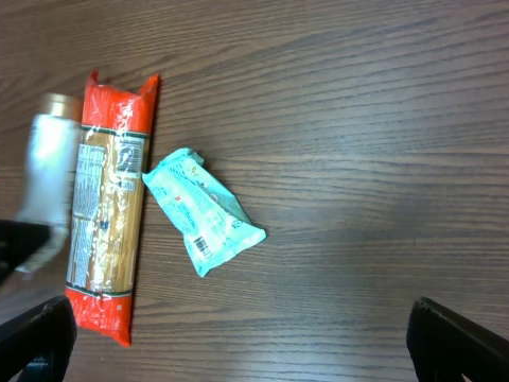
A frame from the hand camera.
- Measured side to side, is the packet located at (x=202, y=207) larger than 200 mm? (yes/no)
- No.
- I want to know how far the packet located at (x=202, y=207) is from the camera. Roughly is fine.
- 0.35 m.
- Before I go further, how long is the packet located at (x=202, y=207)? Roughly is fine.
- 0.12 m.
